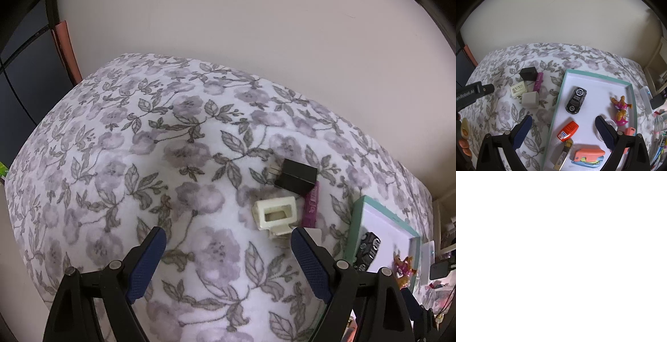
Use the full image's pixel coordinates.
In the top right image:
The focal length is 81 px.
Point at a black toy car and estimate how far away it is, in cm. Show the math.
Location: (576, 101)
Edges: (570, 113), (582, 88)
Size in the image = sqrt((582 - 570)^2 + (113 - 88)^2) = 28 px
True size ≈ 6.9 cm
Depth = focal length * true size / size in the image = 81 * 6.9 / 28 = 20.0 cm
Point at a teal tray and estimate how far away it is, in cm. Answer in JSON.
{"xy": [559, 100], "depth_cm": 19.6}
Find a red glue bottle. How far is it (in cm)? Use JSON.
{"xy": [568, 131], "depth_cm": 16.1}
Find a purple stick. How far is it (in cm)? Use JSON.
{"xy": [538, 82], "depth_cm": 24.2}
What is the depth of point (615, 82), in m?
0.23
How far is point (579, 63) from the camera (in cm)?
28.7
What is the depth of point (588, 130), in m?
0.18
